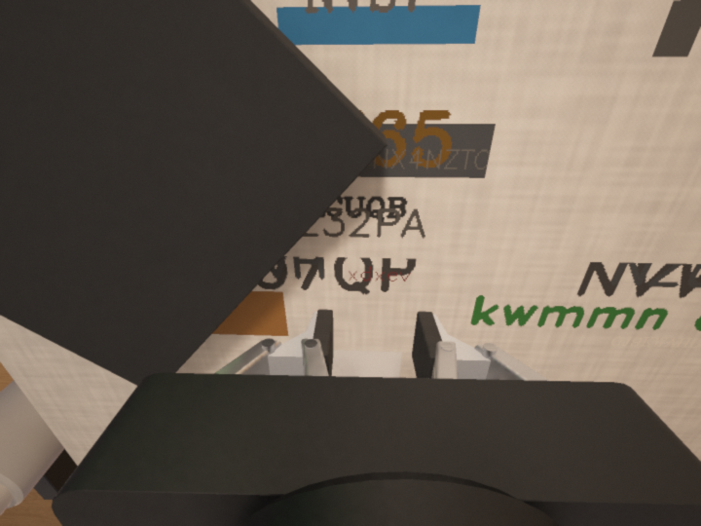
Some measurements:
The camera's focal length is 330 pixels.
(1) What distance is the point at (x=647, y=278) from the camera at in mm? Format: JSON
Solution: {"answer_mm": 192}
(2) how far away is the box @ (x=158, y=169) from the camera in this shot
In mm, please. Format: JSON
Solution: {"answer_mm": 147}
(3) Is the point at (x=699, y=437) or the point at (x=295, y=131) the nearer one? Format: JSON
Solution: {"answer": "point at (x=295, y=131)"}
